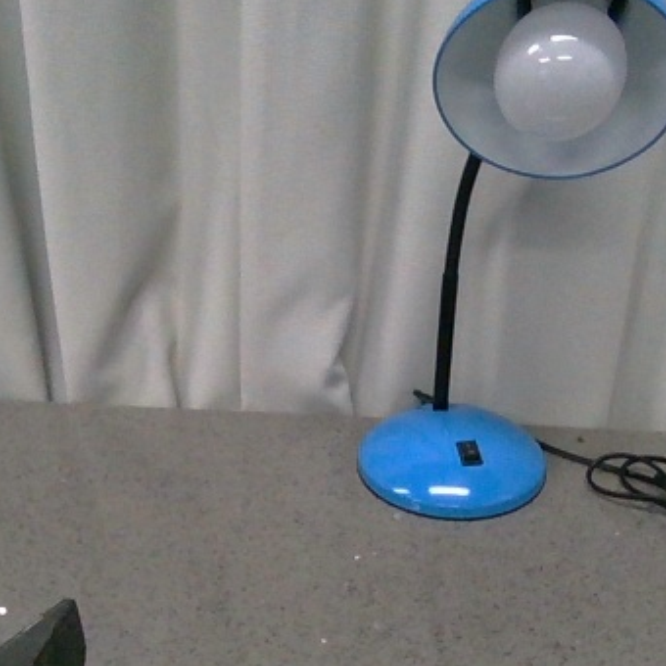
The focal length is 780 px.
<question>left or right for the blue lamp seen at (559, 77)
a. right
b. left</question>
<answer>a</answer>
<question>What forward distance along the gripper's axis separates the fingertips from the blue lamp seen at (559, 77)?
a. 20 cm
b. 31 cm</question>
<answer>b</answer>
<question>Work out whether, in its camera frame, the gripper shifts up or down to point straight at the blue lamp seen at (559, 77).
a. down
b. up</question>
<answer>b</answer>
